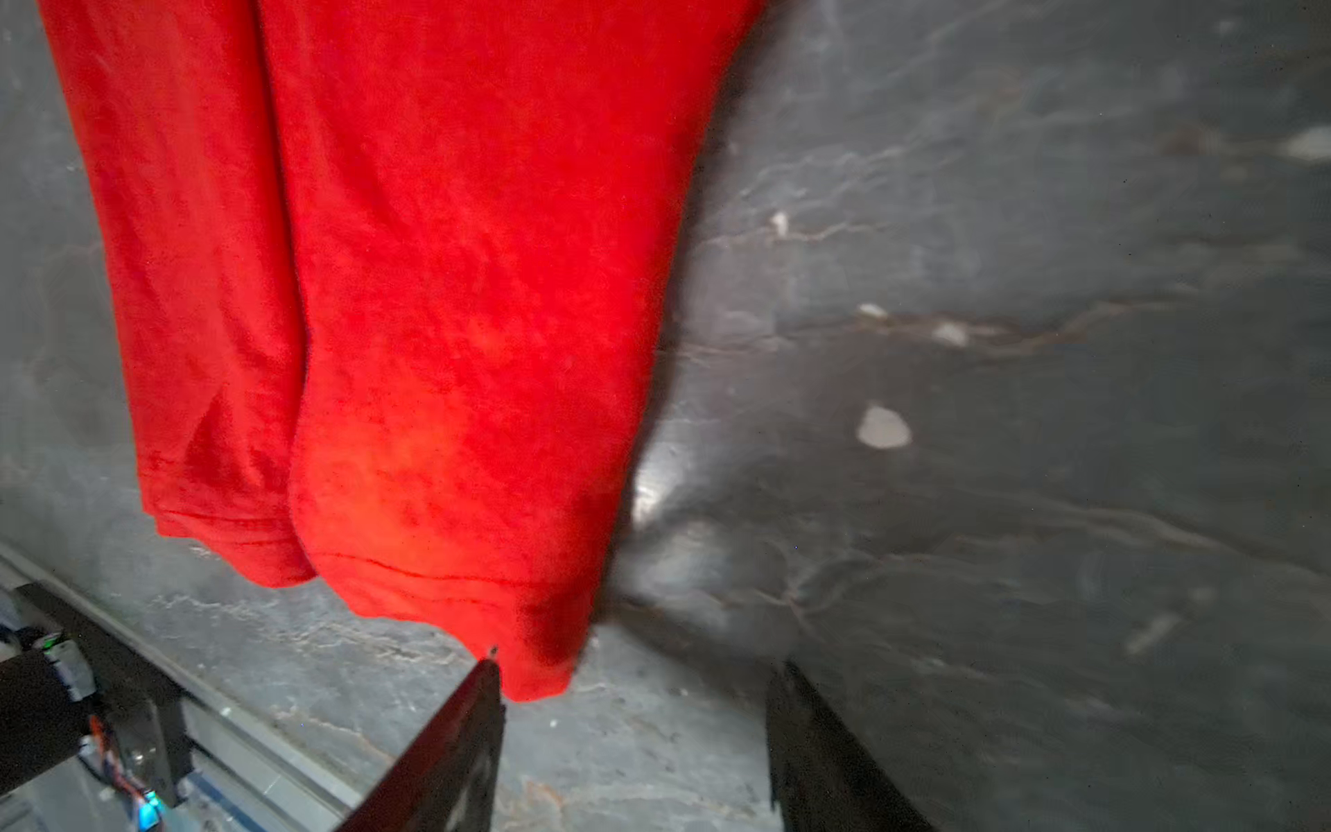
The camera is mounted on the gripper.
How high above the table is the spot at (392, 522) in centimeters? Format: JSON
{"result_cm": 1.6}
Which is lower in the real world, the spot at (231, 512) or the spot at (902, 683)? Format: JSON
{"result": "spot at (902, 683)"}
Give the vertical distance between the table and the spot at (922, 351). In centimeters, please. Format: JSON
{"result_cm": 0.0}
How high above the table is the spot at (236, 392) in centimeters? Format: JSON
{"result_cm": 1.6}
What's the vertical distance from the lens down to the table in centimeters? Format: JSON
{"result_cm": 8.8}
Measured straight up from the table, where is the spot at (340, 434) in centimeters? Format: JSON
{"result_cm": 1.6}
